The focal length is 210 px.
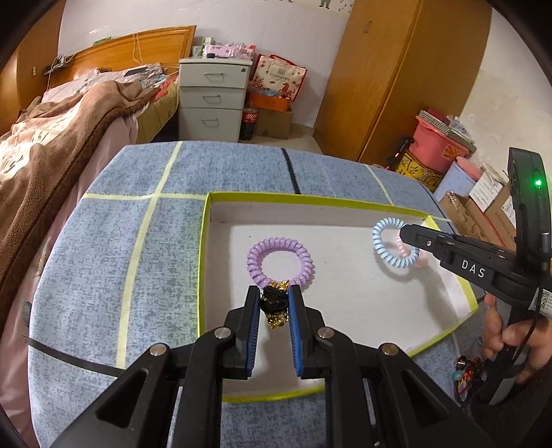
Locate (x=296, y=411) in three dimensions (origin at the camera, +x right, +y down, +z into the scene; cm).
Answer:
(1.5, 11.2, 10.1)

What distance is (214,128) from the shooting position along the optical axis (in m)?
1.115

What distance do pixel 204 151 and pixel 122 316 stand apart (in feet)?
0.735

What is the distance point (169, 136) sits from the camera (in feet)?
3.693

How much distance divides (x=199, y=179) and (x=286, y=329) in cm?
17.8

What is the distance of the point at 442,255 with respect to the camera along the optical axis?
0.118 m

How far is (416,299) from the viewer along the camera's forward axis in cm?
17.5

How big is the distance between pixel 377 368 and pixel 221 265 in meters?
0.130

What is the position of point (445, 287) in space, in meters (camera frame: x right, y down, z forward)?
(0.217, 0.064, 0.195)

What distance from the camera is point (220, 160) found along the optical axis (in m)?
0.252

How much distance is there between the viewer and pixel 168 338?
0.376ft

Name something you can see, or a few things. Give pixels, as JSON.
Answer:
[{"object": "purple spiral hair tie", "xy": [280, 262]}]

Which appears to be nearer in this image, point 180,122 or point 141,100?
point 141,100

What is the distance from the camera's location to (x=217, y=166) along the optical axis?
0.241 m

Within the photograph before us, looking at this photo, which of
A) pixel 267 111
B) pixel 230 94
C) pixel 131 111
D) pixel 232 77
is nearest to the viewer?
pixel 131 111

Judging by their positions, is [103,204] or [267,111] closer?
[103,204]

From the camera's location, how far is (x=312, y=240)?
7.71 inches

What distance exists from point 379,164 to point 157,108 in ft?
3.803
